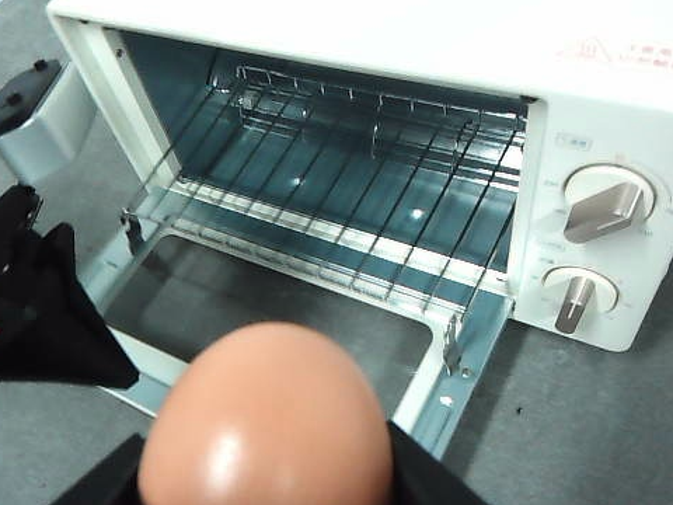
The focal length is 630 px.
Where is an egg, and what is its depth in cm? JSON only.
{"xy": [267, 469], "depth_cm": 8.8}
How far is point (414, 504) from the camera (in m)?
0.091
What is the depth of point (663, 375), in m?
0.381
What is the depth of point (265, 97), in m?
0.539
